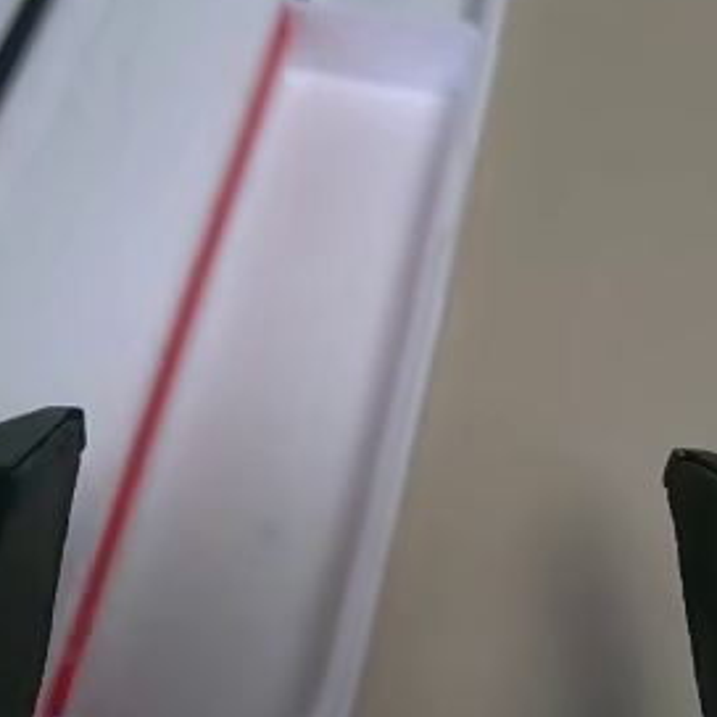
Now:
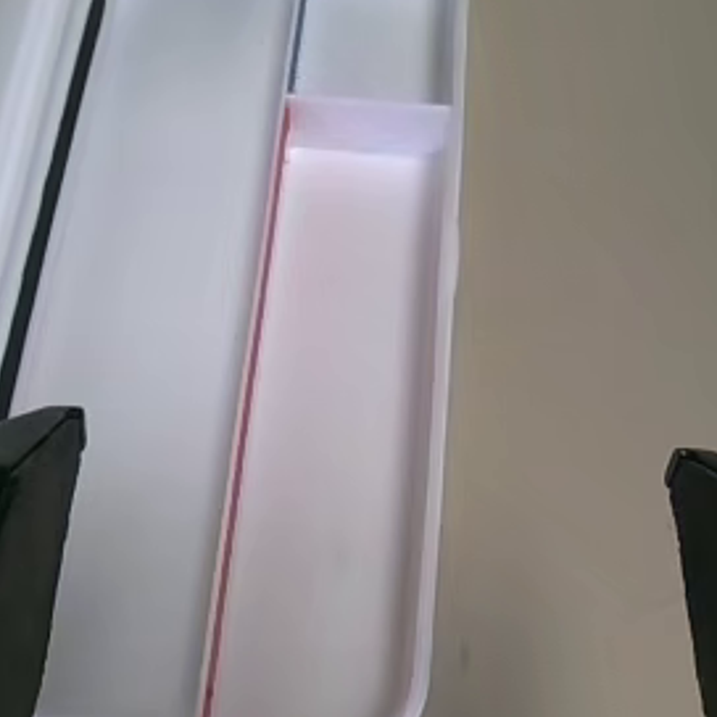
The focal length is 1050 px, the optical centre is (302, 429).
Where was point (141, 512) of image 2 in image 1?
[461, 688]
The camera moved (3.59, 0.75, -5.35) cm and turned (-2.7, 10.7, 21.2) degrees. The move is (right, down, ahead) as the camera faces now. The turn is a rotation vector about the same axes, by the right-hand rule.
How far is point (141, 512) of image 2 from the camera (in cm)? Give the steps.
Match in image 1: (461, 688)
Lens distortion: small
Corrected for the turn = (461, 688) rotated by (2.7, -10.7, -21.2) degrees = (339, 596)
Shift in x = 339 − 141 = 198 px
Pixels from centre = 339 − 302 = 37 px
Depth = (focal length × move right − pixels from centre × move ahead) ÷ shift = (1050 × 3.59 − 37 × (-5.35)) ÷ 198 = (3769.5 − (-197.95)) ÷ 198 = 3967.45 ÷ 198 = 20.0 cm
